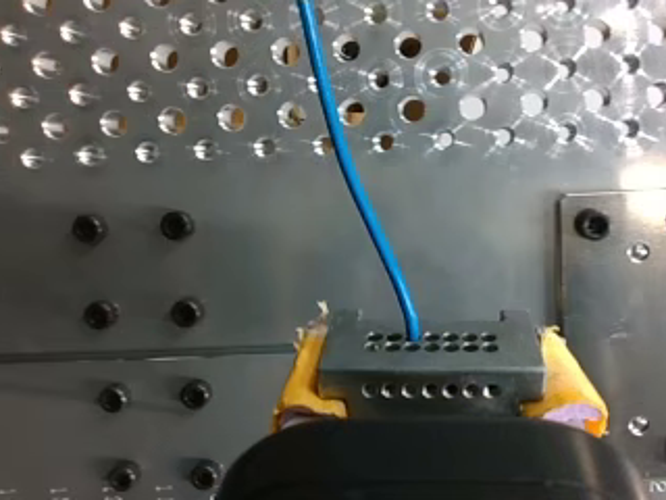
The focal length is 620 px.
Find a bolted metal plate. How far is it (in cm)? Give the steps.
Location: (635, 321)
Edges: (634, 190), (634, 457)
Size in the image = 457 - 190 = 267 px
Real size: about 9.3 cm
Distance = focal length * real size / size in the image = 620 * 9.3 / 267 = 21.6 cm
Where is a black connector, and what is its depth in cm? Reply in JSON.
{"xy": [429, 361], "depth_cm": 11.5}
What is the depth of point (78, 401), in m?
0.227
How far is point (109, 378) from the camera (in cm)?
22.5
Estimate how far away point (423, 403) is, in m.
0.113
